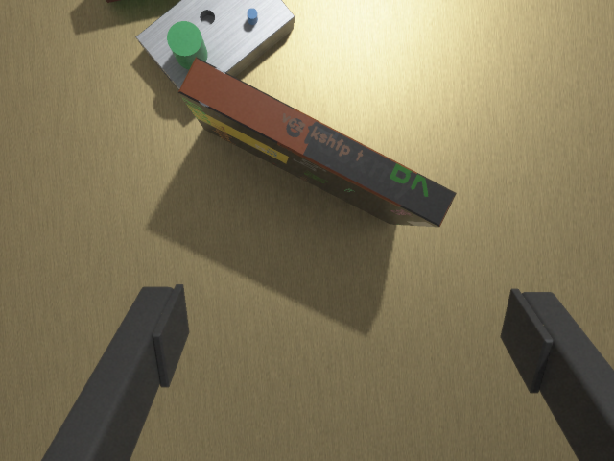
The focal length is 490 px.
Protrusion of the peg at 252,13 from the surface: 1cm
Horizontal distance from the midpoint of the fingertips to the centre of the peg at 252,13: 15cm
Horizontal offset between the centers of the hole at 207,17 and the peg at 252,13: 3cm
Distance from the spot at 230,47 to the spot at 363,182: 13cm
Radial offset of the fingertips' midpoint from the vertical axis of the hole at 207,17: 16cm
